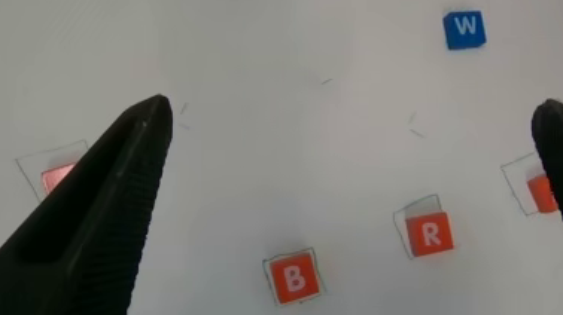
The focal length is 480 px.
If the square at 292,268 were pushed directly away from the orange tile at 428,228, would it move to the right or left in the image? left
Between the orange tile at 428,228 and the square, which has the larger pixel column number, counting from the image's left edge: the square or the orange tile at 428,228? the orange tile
